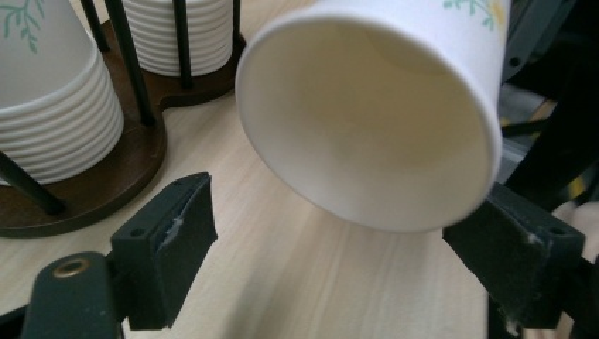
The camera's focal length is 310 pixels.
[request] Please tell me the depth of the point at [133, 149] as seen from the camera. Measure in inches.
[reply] 6.6
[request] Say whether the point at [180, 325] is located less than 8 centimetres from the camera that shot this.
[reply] no
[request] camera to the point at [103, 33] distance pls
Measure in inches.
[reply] 7.9
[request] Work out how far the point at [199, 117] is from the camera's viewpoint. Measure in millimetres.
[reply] 203
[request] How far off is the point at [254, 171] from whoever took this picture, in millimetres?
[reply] 188
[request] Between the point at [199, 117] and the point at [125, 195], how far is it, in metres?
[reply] 0.072
